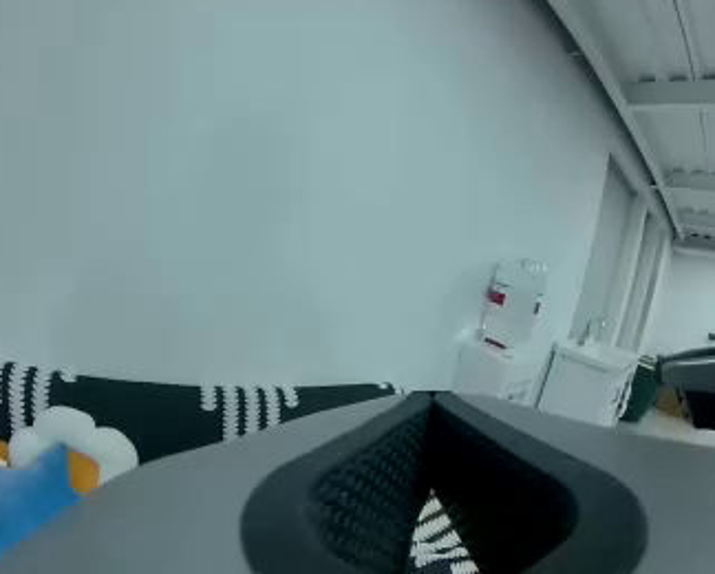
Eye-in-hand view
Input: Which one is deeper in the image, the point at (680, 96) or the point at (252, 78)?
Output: The point at (680, 96)
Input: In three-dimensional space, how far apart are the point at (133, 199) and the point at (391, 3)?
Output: 42.3 in
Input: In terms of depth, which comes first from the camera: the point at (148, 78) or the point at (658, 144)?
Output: The point at (148, 78)
